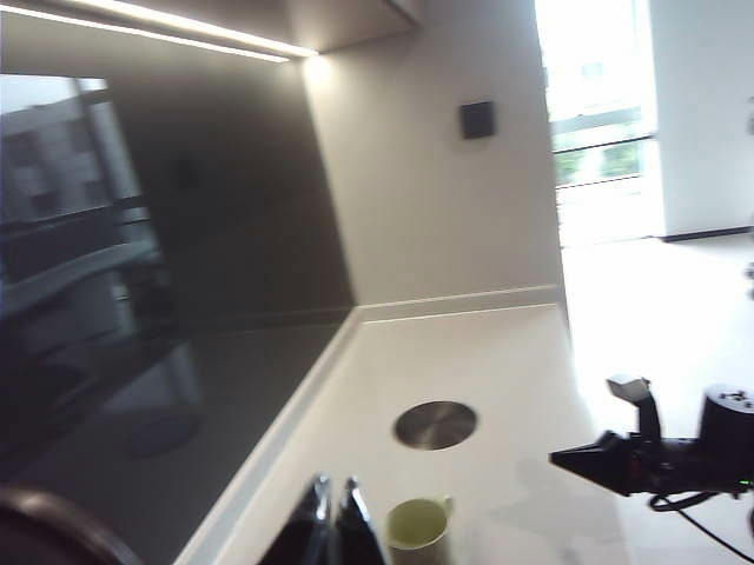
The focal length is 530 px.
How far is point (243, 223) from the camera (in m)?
1.031
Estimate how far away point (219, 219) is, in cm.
95.5
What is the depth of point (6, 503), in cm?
34.5
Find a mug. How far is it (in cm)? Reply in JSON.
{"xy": [417, 523], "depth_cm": 70.5}
